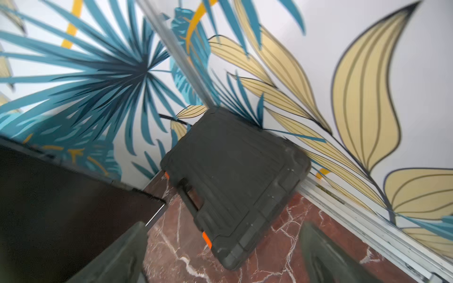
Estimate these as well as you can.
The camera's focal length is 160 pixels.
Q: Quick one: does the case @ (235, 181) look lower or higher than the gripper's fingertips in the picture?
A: Higher.
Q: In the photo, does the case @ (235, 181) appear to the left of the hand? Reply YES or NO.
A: NO.
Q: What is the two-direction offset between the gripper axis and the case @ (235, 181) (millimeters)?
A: Right 27 mm, down 164 mm.
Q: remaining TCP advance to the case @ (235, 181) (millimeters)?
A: 232 mm.
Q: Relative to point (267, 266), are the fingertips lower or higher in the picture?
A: Higher.
